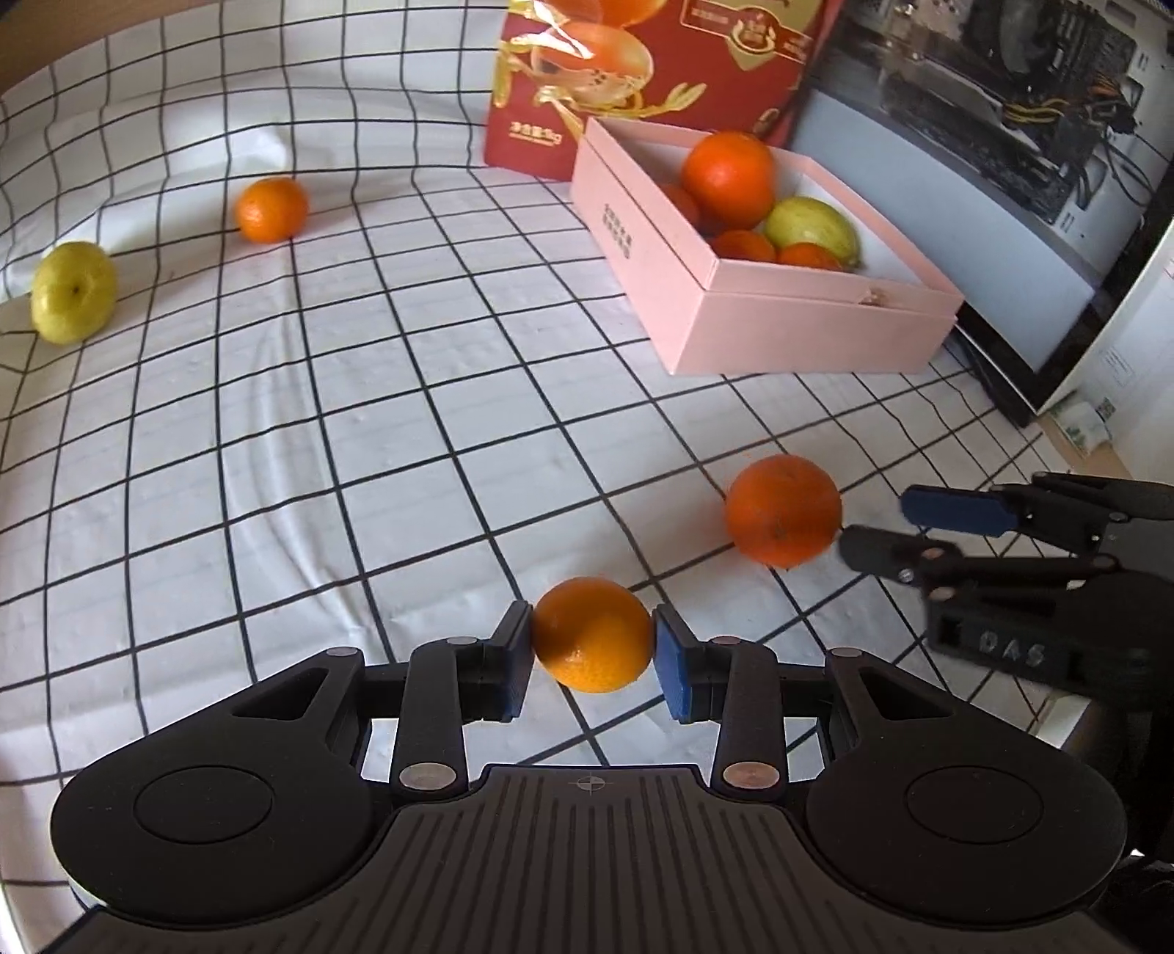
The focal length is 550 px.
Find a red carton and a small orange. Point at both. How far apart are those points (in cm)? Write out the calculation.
Red carton: pixel (660, 66), depth: about 30.2 cm
Small orange: pixel (593, 635), depth: about 12.7 cm
Offset across the image: about 33.4 cm
Depth offset = 30.2 - 12.7 = 17.5 cm
Total distance = sqrt(offset across the image^2 + depth offset^2) = sqrt(33.4^2 + 17.5^2) = 37.7 cm
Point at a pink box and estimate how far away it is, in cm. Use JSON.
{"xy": [771, 323], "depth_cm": 24.5}
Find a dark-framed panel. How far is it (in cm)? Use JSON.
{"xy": [1012, 309], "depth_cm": 29.1}
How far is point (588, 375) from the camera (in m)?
0.250
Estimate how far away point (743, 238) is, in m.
0.292
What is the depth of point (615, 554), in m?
0.197
